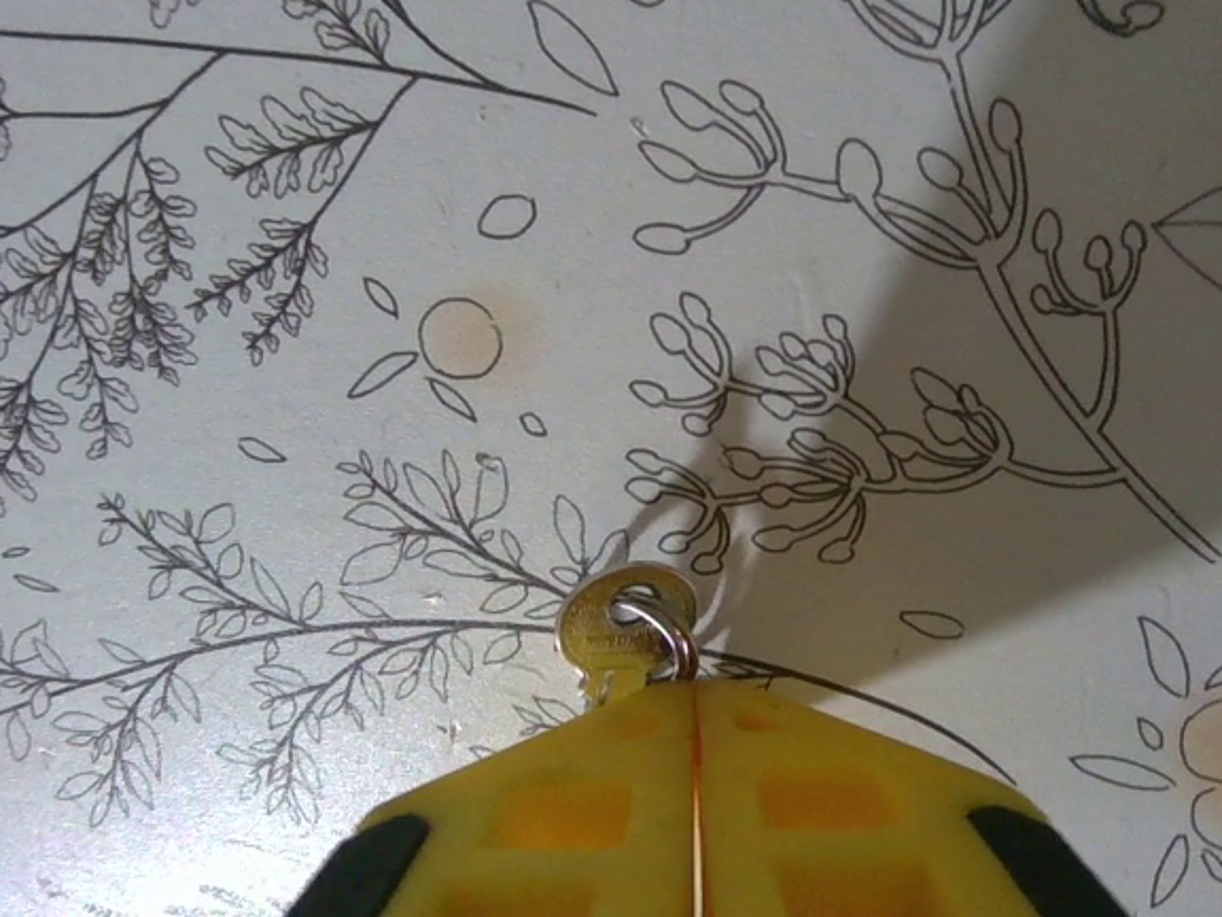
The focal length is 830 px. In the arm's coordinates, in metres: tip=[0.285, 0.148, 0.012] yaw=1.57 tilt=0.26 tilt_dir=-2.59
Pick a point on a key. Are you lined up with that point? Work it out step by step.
Key: at (624, 631)
Where the gripper would land: (697, 713)
Gap right in the picture ≈ -0.008 m
Gap up in the picture ≈ 0.011 m
Picture right, in the arm's axes = (cos(yaw), sin(yaw)) = (cos(1.57), sin(1.57)) = (0.001, 1.000)
Picture up, in the arm's axes = (-sin(yaw), cos(yaw)) = (-1.000, 0.001)
Move = gap right × picture right + gap up × picture up = -0.008 × (0.001, 1.000) + 0.011 × (-1.000, 0.001) = (-0.011, -0.008) m
Goal = tip + move = (0.285, 0.148) + (-0.011, -0.008) = (0.274, 0.140) m
Length of the move = √((-0.011)² + (-0.008)²) = 0.014 m
Lined up (within 0.02 m)? 0.014 < 0.02, so yes
